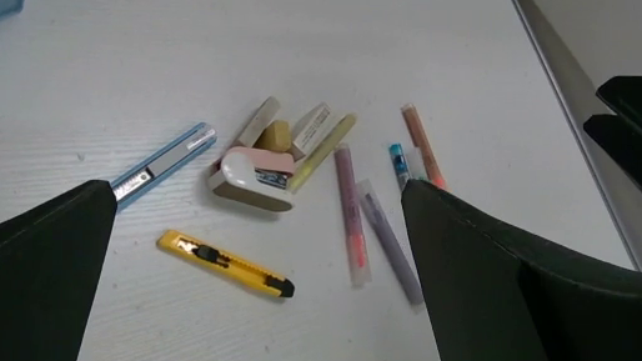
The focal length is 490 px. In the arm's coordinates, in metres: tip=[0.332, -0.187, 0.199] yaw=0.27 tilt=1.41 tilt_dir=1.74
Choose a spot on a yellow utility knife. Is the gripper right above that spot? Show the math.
Yellow utility knife: at (181, 245)
Going straight down, the gripper lands at: (112, 294)
Error right in the picture ~ 0.039 m
Error up in the picture ~ 0.034 m
Picture right, in the arm's axes = (cos(yaw), sin(yaw)) = (cos(0.27), sin(0.27)) = (0.964, 0.267)
Picture up, in the arm's axes = (-sin(yaw), cos(yaw)) = (-0.267, 0.964)
Move = error right * picture right + error up * picture up = 0.039 * (0.964, 0.267) + 0.034 * (-0.267, 0.964) = (0.029, 0.043) m
Target = tip + move = (0.332, -0.187) + (0.029, 0.043) = (0.361, -0.144) m
Length of the move = sqrt(0.029**2 + 0.043**2) = 0.052 m
Lined up (within 0.02 m)? 0.052 >= 0.02, so no
